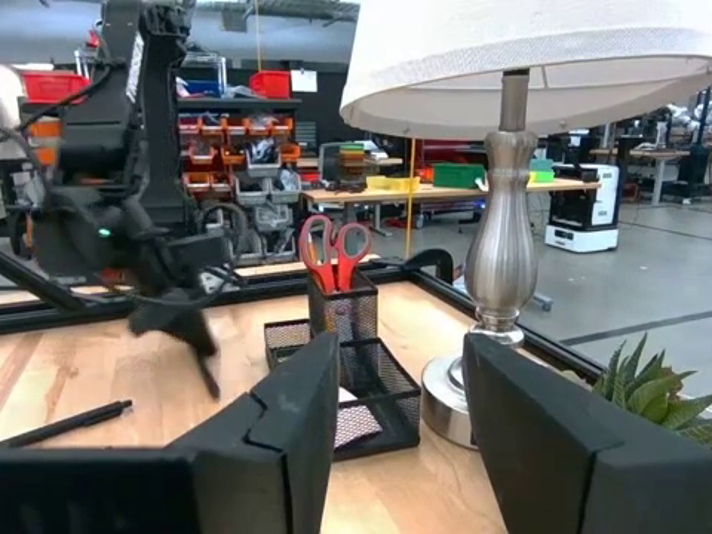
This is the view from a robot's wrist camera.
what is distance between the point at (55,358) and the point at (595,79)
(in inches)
Approx. 24.5 in
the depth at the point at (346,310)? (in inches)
Approx. 17.9 in
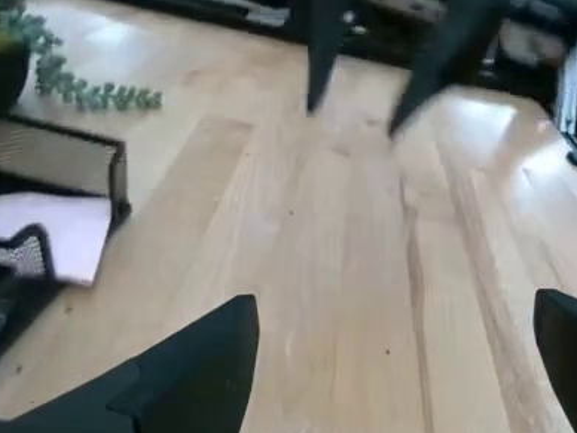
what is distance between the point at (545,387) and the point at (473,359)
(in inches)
Approx. 1.7 in
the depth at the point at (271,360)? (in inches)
Approx. 9.9 in
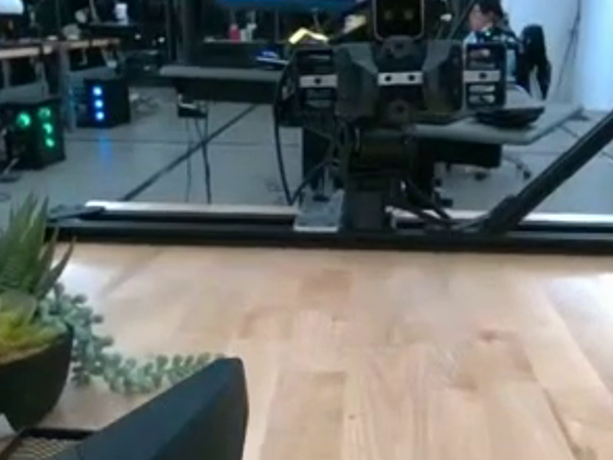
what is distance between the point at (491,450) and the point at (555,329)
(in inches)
Approx. 7.7 in
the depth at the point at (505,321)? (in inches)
Approx. 22.6 in
